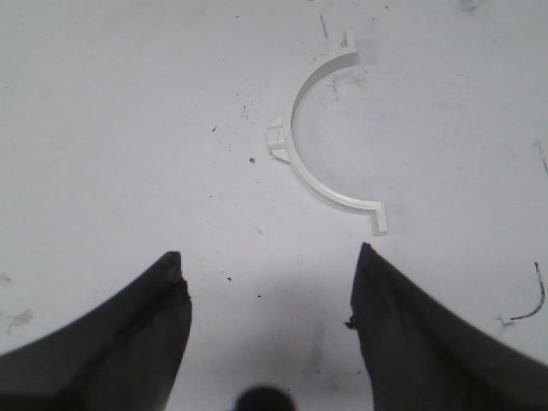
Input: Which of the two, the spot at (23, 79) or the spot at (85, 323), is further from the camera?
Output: the spot at (23, 79)
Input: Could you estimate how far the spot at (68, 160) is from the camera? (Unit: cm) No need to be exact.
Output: 31 cm
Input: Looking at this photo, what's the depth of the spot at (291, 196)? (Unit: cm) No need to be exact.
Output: 30 cm
